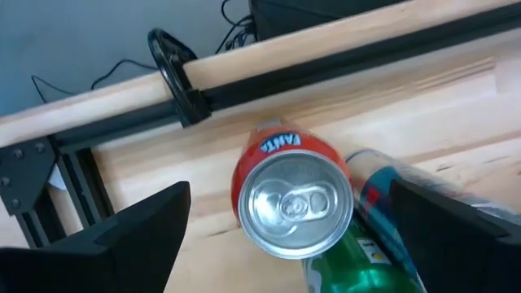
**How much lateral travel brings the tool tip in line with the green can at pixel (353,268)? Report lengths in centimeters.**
right 4.1 centimeters

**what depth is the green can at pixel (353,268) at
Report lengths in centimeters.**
14.7 centimeters

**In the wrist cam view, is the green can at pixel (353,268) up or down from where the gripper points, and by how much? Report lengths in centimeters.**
down 5.8 centimeters

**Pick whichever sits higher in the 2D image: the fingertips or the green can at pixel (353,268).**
the fingertips

